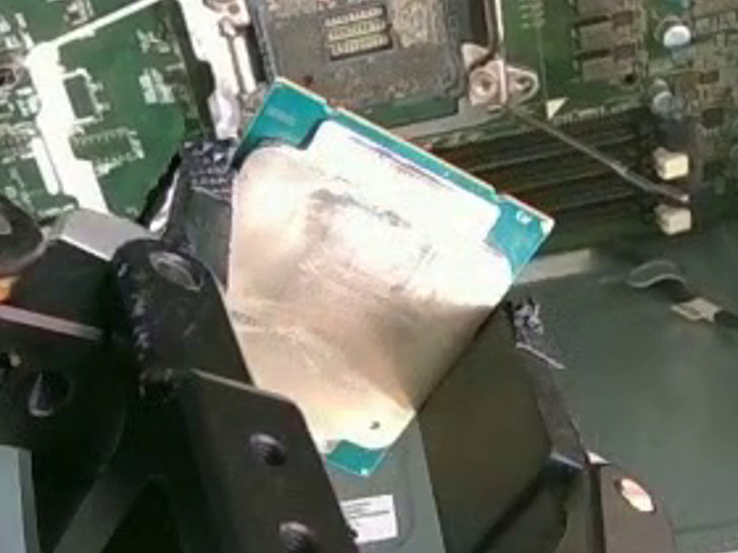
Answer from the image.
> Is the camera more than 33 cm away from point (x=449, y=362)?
nope
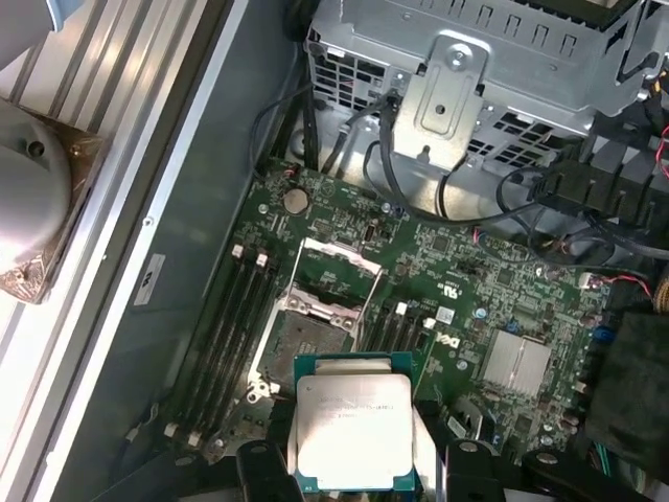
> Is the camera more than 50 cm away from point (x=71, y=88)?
nope
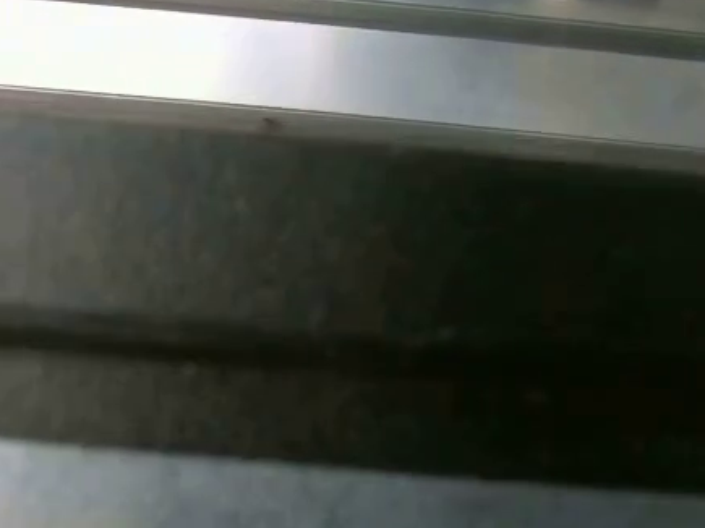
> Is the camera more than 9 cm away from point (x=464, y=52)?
yep
